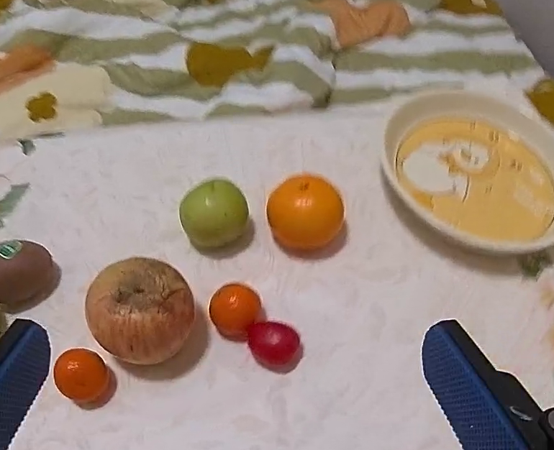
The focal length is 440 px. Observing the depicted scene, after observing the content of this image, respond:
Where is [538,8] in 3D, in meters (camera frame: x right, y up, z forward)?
(0.746, 0.579, 0.962)

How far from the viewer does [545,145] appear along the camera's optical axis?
0.372 m

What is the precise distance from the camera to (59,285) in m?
0.327

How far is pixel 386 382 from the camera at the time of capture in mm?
272

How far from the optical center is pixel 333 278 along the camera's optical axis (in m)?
0.325

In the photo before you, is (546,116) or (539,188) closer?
(539,188)

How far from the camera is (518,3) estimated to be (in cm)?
105.4

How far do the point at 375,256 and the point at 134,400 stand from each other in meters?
0.204

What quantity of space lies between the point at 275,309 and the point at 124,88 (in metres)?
0.642

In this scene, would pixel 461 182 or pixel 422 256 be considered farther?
pixel 461 182

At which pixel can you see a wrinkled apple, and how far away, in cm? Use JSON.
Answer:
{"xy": [139, 310], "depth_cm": 25.0}

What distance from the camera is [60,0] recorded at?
3.023 feet

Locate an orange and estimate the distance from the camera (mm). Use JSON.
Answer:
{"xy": [304, 211], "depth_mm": 311}

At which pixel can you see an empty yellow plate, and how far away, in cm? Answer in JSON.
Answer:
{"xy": [483, 174], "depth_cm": 37.4}

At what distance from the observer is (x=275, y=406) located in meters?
0.266

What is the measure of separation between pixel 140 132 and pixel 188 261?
176 mm

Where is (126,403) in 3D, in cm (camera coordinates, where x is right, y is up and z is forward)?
(-9.8, -12.2, 26.8)

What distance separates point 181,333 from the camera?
10.37 inches

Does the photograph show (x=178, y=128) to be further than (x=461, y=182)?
Yes

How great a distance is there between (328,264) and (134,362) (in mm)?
158

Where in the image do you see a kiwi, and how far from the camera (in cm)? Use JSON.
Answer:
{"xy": [17, 272], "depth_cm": 29.8}
